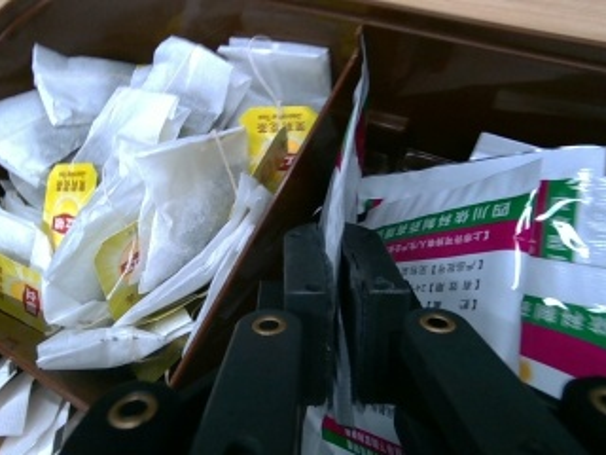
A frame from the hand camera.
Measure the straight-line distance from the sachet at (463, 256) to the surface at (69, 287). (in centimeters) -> The distance is about 10.4 cm.
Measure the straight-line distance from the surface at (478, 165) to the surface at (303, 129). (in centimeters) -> The distance is about 5.6 cm.
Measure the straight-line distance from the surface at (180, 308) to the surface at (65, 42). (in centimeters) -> The distance is about 12.2 cm.
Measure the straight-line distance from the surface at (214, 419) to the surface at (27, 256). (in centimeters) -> The distance is about 10.5 cm.
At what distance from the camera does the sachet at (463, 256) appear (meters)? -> 0.105 m.
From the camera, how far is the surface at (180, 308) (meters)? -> 0.111 m, roughly.
